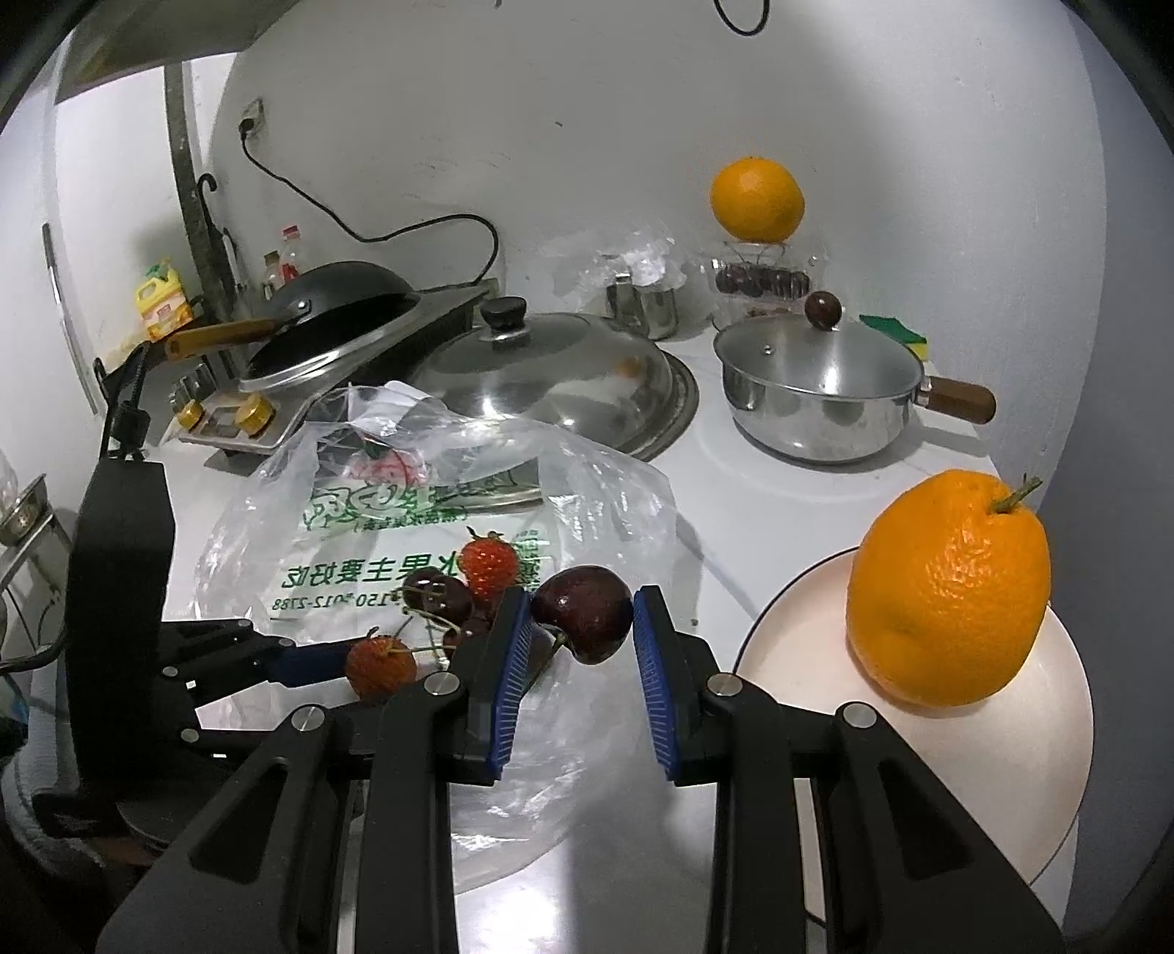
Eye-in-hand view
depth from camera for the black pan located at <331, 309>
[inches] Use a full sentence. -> The black pan located at <331, 309> lies at roughly 20 inches from the camera.
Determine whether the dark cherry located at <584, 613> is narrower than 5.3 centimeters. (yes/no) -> yes
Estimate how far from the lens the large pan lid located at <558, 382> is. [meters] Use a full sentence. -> Seen from the camera, the large pan lid located at <558, 382> lies at a depth of 0.34 meters.
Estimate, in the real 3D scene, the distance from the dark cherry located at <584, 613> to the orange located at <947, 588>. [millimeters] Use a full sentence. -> The Euclidean distance from the dark cherry located at <584, 613> to the orange located at <947, 588> measures 117 millimeters.
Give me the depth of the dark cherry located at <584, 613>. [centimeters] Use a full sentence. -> In this image, the depth of the dark cherry located at <584, 613> is roughly 11 centimeters.
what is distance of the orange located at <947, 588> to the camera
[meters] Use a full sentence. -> Looking through the camera, the orange located at <947, 588> is about 0.11 meters away.
